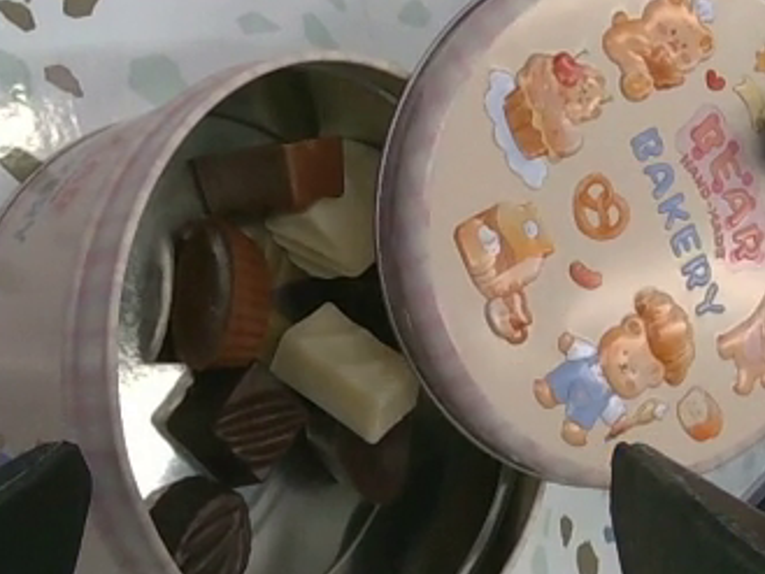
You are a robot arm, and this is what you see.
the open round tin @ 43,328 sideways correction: Left 2.2 inches.
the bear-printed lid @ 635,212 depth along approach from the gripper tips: 3.1 inches.
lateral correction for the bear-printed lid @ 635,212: Right.
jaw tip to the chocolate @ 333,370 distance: 3.3 inches.
